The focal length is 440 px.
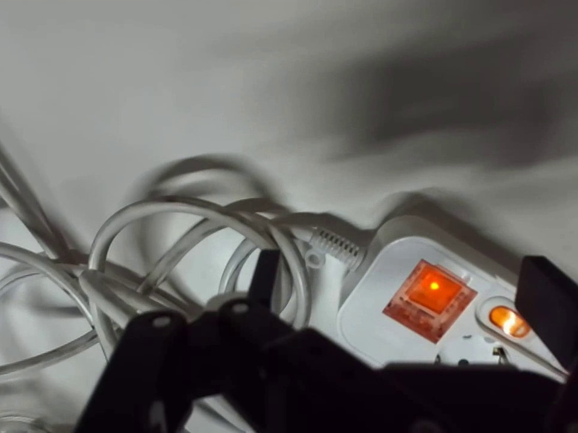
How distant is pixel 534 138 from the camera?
22.4 centimetres

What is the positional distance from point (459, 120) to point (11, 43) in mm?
248

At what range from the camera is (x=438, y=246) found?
209mm

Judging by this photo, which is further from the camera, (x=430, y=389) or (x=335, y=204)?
(x=335, y=204)

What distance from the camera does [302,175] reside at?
9.89 inches

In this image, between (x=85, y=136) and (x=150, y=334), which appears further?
(x=85, y=136)

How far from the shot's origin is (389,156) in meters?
0.240

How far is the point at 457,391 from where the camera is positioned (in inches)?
3.42

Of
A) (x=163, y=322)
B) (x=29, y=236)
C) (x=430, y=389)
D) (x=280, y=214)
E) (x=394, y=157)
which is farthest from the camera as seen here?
(x=29, y=236)

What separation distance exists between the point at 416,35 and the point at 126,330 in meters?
0.192

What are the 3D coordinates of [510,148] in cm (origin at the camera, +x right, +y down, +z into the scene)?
(11.7, -3.6, 22.7)

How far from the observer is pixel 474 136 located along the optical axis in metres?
0.229

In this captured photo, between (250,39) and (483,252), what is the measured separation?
17.4 centimetres

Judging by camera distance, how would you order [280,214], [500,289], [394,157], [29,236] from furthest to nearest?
[29,236] > [280,214] > [394,157] > [500,289]

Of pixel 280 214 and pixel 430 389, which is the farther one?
pixel 280 214

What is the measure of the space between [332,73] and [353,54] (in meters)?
0.014

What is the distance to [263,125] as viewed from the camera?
246mm

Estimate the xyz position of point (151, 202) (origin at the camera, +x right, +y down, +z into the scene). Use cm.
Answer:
(-6.8, -0.7, 22.5)

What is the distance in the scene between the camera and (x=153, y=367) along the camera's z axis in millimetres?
93

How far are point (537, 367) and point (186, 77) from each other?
240mm

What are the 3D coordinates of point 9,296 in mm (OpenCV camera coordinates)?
(-184, 53, 306)

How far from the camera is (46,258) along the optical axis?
0.892 ft

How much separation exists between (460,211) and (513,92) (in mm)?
68
